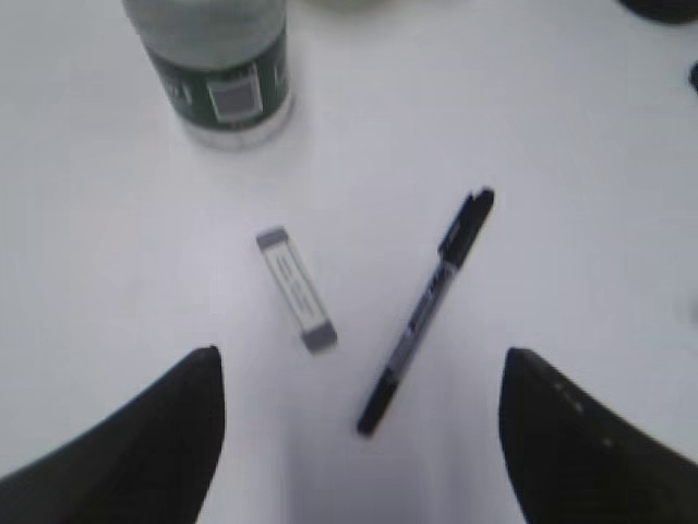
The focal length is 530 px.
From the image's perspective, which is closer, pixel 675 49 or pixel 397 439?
pixel 397 439

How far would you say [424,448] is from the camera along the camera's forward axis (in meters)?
0.246

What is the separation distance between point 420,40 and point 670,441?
239 mm

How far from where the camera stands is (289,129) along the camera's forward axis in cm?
28.1

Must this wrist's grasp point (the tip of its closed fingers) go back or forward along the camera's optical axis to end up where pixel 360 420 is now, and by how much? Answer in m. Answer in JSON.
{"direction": "forward", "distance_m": 0.123}

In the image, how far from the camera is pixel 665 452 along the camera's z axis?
7.9 centimetres

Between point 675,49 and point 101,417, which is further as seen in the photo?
point 675,49

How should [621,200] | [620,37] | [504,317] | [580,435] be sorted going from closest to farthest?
[580,435], [504,317], [621,200], [620,37]

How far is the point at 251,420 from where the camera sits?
0.801 ft

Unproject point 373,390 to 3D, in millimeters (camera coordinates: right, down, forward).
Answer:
(11, 69, 250)

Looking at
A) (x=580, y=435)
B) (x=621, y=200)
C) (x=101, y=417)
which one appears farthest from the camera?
(x=621, y=200)

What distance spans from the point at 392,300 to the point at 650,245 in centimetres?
13.8

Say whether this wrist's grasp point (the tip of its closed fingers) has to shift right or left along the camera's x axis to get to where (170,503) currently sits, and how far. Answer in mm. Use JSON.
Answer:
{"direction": "left", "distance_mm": 32}

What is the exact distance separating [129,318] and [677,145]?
0.297 m

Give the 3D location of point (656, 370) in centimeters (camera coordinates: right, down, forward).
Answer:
(14.8, 6.2, 26.2)

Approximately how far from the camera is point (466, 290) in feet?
0.870

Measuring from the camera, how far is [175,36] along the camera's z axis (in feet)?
0.628

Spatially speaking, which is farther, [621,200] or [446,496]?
[621,200]

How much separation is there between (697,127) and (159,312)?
11.82 inches

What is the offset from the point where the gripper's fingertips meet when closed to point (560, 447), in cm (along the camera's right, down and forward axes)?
(3.3, 0.2, -3.1)

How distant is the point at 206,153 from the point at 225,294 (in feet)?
0.242

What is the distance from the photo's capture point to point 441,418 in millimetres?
249

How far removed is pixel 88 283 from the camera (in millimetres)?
255

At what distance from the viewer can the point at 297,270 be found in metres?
0.252

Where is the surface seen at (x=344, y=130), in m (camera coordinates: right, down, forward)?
(-0.003, -0.059, 0.284)

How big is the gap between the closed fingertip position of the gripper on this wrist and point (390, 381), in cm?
13.0

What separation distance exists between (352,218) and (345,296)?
4.0 cm
